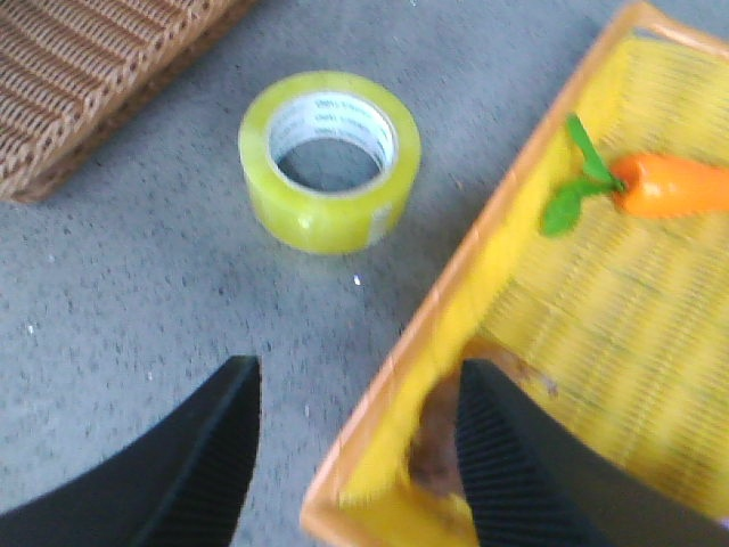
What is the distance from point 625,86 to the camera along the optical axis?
1.289 feet

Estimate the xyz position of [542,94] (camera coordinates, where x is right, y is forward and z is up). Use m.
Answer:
(0.138, 0.428, 0.126)

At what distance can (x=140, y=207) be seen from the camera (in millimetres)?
359

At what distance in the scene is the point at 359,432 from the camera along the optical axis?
242 mm

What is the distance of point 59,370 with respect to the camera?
12.47 inches

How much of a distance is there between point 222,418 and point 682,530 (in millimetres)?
62

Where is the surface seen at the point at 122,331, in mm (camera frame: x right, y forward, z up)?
(-139, 329, -41)

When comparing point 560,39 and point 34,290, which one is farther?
point 560,39

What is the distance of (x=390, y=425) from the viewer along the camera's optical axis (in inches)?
10.33

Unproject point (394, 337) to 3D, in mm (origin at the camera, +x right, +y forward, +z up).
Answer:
(21, 344, -48)

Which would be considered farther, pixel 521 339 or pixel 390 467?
pixel 521 339

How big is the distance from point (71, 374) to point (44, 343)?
24mm

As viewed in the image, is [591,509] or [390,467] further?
[390,467]

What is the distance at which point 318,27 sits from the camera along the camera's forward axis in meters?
0.427

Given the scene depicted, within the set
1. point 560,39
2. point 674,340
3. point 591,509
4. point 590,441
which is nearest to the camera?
point 591,509

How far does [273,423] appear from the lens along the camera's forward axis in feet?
1.036

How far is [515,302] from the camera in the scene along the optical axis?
1.138 feet

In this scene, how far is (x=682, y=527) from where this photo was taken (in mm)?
62

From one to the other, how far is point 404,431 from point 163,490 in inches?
8.98

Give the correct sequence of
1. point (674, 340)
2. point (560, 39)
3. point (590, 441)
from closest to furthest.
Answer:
point (590, 441) → point (674, 340) → point (560, 39)

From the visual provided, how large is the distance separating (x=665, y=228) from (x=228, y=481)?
1.219 feet

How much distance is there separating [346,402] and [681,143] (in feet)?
0.955

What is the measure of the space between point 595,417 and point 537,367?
42 millimetres
